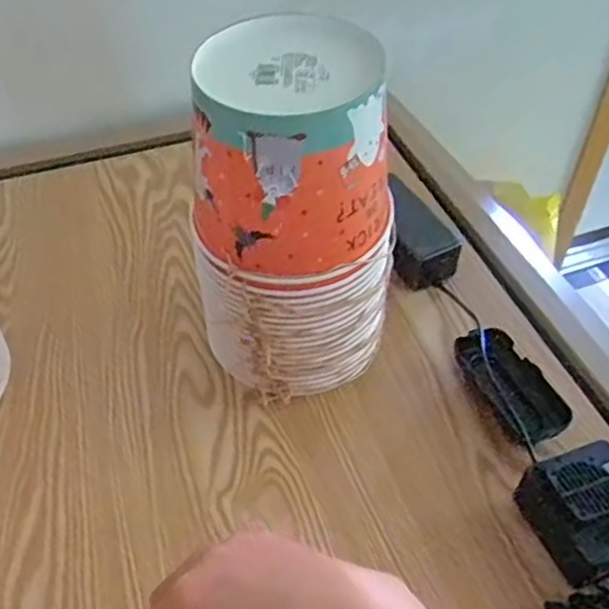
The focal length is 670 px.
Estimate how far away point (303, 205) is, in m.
0.461
